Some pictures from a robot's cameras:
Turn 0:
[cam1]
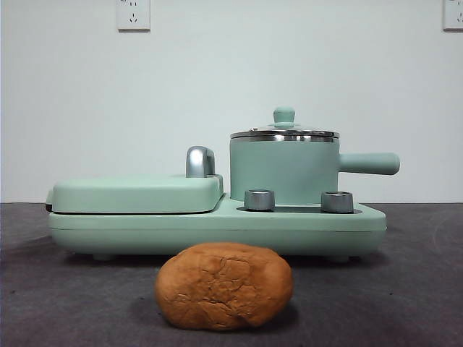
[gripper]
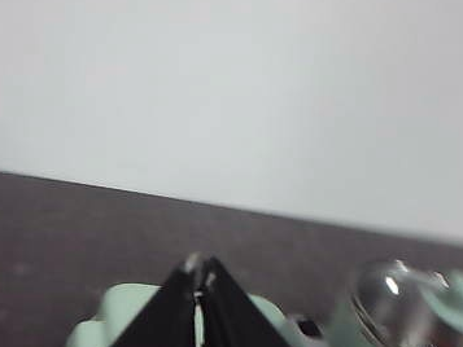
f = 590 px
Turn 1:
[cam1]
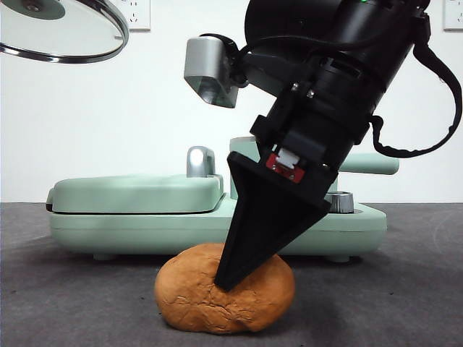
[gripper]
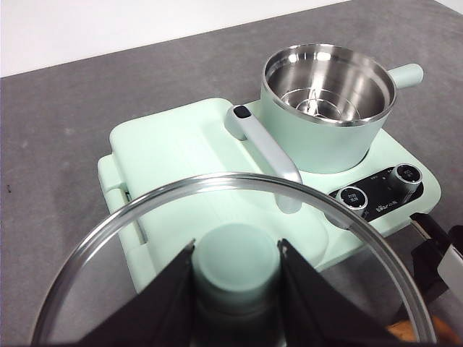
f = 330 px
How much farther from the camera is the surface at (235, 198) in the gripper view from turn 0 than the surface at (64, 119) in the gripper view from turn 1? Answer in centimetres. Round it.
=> 35 cm
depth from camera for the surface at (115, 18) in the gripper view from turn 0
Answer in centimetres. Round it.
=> About 70 cm
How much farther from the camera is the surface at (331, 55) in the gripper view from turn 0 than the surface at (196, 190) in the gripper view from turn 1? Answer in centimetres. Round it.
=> 63 cm
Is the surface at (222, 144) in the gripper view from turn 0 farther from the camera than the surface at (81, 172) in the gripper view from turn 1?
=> Yep
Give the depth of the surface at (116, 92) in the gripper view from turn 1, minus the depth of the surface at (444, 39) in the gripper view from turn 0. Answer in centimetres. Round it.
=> -27 cm
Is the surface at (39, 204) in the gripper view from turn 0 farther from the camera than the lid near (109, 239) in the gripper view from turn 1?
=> Yep
